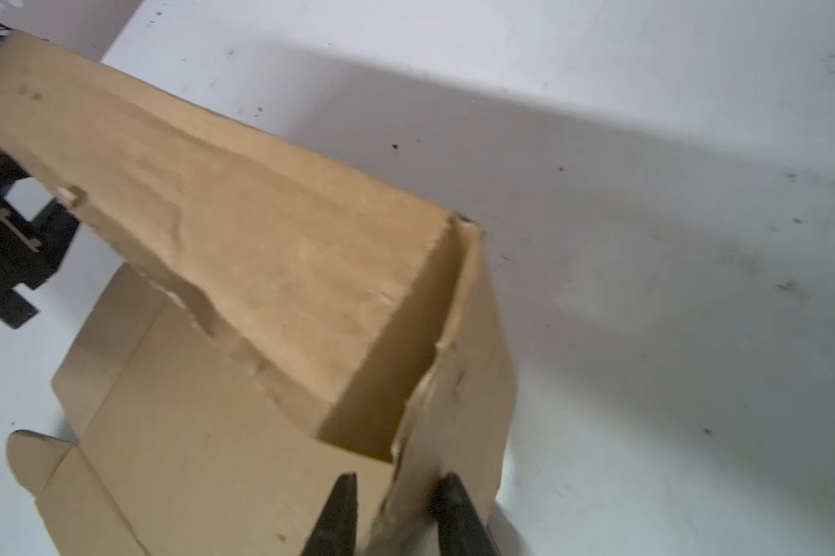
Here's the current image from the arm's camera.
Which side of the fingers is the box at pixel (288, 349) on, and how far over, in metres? Left: 0.022 m
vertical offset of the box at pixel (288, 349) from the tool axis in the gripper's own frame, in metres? Up: 0.035 m
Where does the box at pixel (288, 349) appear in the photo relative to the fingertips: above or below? Above
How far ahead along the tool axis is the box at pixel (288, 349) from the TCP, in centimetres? About 0.7 cm
